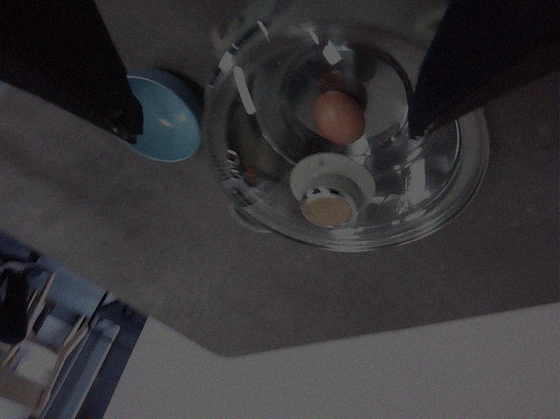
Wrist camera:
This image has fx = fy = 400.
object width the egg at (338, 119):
6cm
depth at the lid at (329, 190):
32cm
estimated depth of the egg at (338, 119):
39cm
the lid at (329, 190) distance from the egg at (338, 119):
10cm
